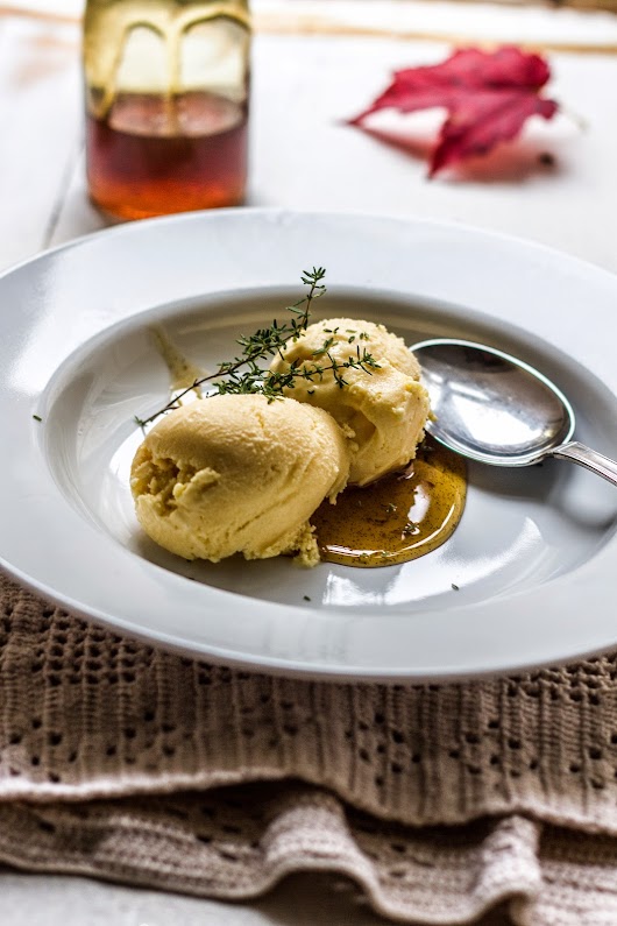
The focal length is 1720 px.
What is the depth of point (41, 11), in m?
0.94
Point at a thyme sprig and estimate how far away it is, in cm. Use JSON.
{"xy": [268, 348], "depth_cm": 55.3}
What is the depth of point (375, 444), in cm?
55.1
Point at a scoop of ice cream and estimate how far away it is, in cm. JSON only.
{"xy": [238, 476], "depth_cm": 51.4}
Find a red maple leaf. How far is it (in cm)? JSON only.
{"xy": [472, 99], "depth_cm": 81.0}
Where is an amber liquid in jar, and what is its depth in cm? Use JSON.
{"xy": [167, 154], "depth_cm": 69.0}
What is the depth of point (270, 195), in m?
0.77
